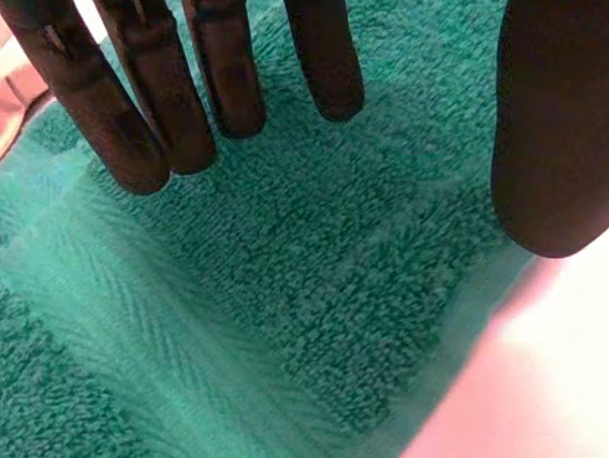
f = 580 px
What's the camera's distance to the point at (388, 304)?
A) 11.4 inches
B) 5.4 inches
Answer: B
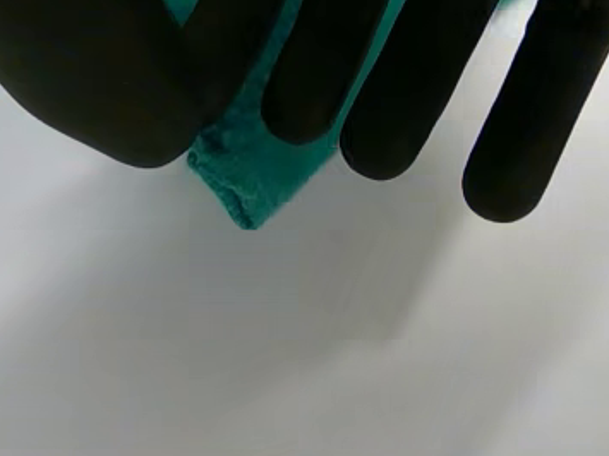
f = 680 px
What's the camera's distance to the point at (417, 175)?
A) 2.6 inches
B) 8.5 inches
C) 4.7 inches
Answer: B
